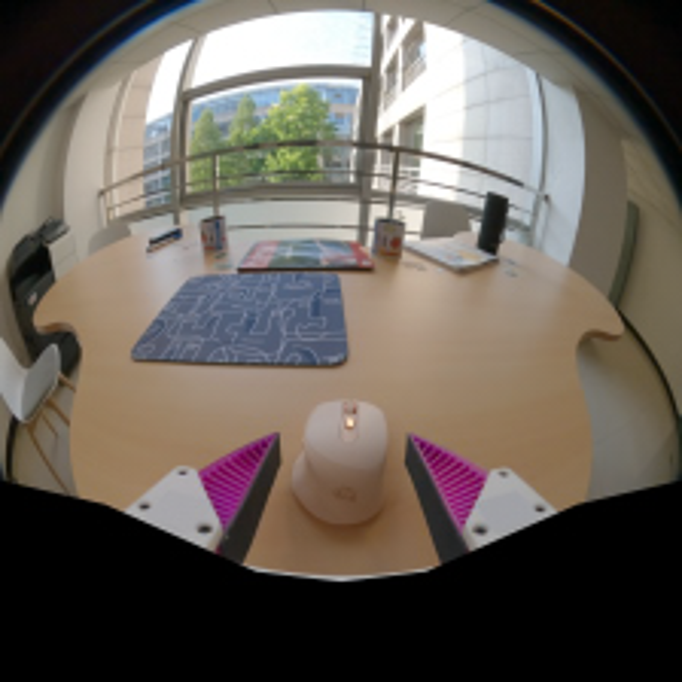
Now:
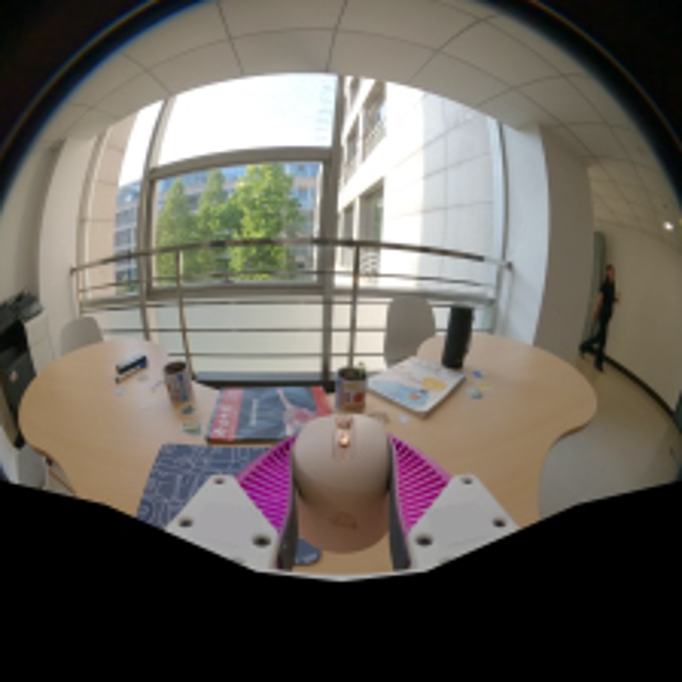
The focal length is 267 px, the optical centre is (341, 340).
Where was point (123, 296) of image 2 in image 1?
[154, 206]
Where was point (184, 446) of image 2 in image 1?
[213, 276]
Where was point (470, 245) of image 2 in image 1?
[509, 171]
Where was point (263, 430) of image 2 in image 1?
[298, 261]
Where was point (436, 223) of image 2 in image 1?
[476, 150]
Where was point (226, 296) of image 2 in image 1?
[262, 195]
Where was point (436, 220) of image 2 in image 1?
[476, 148]
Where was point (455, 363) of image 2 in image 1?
[489, 247]
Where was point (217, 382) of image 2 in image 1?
hidden
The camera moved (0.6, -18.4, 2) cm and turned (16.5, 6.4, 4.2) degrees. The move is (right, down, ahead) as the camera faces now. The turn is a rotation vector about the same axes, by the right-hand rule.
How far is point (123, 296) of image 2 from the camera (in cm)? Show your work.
In image 1: (154, 206)
Lens distortion: too large to triangulate
Depth ≈ 169.9 cm
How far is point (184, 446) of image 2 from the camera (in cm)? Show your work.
In image 1: (213, 276)
Lens distortion: too large to triangulate
Depth ≈ 43.5 cm
